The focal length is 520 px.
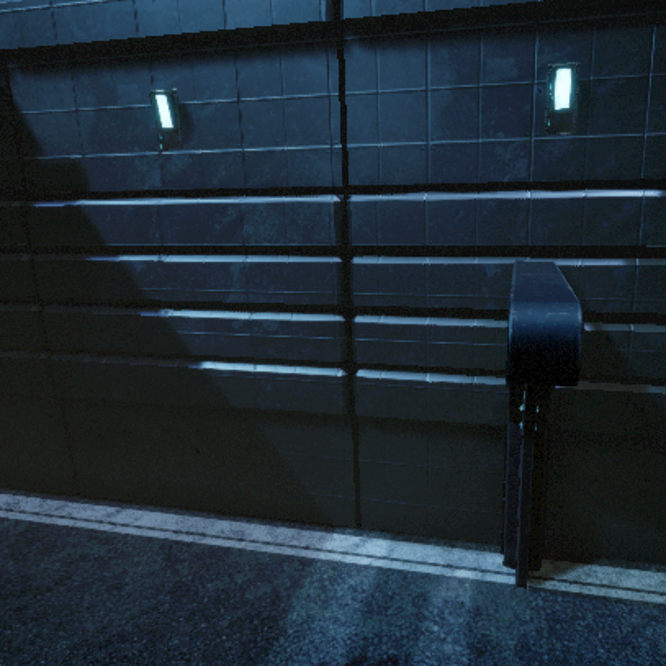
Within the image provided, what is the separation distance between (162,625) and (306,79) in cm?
825

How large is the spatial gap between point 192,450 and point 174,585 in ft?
7.99

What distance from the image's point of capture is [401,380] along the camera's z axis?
8.41m

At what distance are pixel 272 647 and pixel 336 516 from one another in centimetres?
272

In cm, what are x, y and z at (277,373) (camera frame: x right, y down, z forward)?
(-88, 69, 916)

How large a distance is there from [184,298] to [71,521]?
16.4ft

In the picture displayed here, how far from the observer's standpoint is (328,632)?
7.39m

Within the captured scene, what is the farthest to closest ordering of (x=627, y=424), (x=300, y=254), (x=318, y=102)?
(x=300, y=254), (x=318, y=102), (x=627, y=424)

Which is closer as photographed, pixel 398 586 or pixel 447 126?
pixel 447 126

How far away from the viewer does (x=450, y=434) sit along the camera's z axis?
8564 millimetres

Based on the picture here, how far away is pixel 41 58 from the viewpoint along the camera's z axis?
951 cm

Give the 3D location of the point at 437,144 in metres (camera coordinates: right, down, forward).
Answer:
(1.59, -2.79, 7.59)

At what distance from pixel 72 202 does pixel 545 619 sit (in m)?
10.1

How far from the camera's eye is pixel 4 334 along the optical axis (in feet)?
35.9

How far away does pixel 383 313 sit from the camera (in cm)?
848

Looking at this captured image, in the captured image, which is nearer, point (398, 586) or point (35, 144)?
point (398, 586)

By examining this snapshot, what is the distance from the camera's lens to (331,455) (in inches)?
371

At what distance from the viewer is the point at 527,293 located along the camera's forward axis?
4.57 meters

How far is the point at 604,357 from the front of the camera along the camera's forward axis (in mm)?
7239

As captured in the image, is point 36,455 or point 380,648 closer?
point 380,648

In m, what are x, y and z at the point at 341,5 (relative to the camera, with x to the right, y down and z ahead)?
(0.17, -4.67, 7.48)

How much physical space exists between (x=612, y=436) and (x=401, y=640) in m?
4.25

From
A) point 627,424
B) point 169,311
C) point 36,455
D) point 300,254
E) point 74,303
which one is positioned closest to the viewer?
point 627,424
